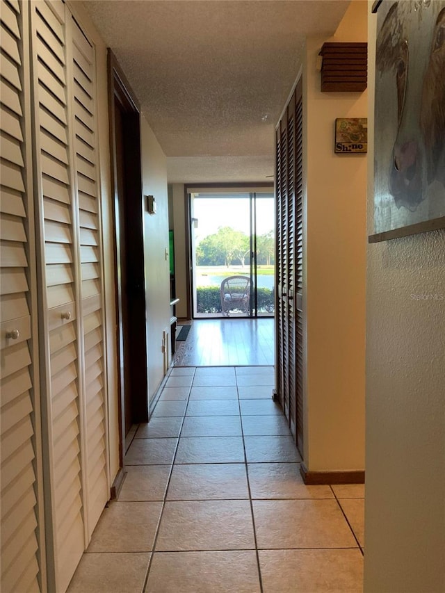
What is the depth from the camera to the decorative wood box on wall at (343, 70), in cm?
194.8
